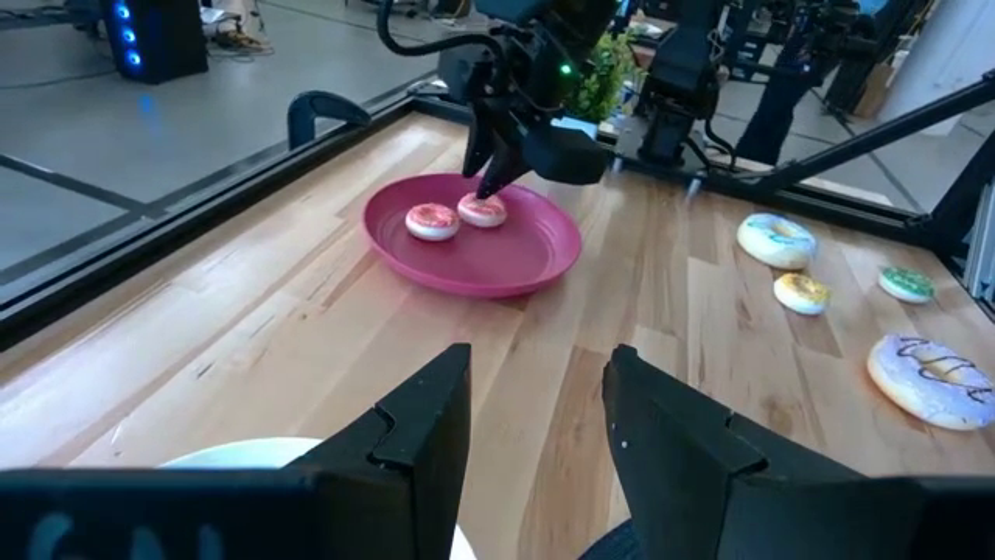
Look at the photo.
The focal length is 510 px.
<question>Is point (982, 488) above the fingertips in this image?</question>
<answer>no</answer>
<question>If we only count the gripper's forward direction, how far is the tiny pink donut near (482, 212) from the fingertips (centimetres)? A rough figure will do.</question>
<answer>39 cm</answer>
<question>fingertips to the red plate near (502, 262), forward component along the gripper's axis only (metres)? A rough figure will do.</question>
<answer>0.34 m</answer>
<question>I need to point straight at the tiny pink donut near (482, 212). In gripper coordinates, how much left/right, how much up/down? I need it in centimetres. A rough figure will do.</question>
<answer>3 cm to the left; 5 cm down</answer>
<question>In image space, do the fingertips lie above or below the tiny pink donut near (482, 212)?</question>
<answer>below</answer>
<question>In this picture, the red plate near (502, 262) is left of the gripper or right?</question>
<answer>left</answer>
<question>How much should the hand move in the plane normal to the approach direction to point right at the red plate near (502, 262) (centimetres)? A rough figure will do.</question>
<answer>1 cm to the left; 8 cm down</answer>
